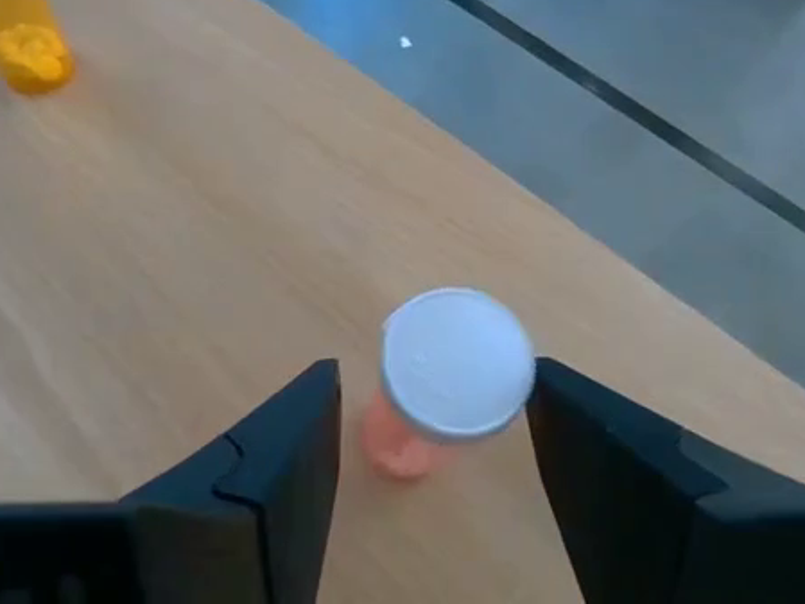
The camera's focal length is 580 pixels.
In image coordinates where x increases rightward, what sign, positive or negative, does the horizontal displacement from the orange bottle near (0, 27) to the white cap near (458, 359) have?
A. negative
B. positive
B
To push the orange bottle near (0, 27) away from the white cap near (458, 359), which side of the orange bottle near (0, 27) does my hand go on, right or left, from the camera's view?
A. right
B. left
A
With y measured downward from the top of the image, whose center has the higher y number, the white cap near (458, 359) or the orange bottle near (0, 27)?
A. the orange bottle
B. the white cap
B
